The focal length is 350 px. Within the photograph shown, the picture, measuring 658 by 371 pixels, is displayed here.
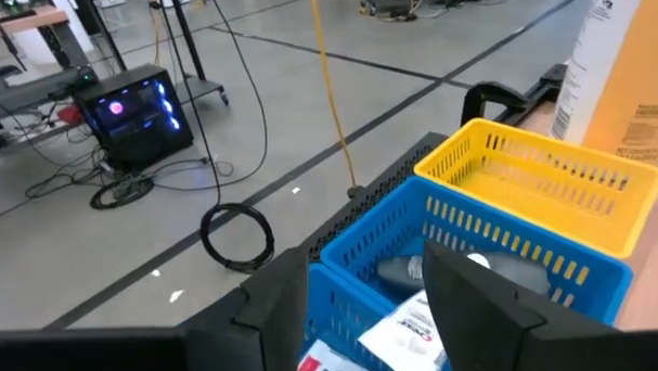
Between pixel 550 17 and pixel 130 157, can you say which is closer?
pixel 130 157

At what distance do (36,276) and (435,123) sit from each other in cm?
217.6

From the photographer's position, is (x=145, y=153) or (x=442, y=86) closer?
(x=145, y=153)

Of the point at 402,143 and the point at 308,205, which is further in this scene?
the point at 402,143

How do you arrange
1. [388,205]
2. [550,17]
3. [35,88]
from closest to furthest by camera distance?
[388,205]
[35,88]
[550,17]

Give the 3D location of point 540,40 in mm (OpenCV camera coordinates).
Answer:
(1790, -1226, 2957)

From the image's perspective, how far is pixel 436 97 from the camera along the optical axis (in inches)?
94.38

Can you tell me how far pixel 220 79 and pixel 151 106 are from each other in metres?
1.201

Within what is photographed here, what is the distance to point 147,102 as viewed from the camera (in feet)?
6.688

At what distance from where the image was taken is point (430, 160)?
1.013 feet

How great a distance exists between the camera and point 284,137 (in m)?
2.212

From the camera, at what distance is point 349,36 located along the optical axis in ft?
12.179

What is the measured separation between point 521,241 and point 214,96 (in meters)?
2.953

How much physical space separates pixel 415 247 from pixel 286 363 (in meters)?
0.238

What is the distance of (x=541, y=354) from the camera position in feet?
0.178

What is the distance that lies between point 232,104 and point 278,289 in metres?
2.801

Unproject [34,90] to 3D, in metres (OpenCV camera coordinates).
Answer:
(-1.562, -0.502, 1.861)

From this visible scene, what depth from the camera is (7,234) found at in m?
1.788

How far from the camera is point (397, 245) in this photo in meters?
0.294

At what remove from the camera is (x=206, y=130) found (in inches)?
95.42

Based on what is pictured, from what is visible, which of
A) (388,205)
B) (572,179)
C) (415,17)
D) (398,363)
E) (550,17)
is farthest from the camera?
(415,17)

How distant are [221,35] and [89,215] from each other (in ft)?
10.608

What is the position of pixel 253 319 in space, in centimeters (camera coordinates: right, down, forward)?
(-1.3, 2.4, 6.1)
